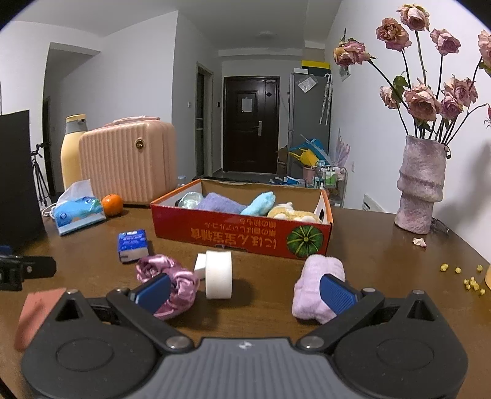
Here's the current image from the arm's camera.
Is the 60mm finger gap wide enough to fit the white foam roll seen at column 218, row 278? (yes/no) Yes.
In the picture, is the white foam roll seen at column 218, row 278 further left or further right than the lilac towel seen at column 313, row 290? Left.
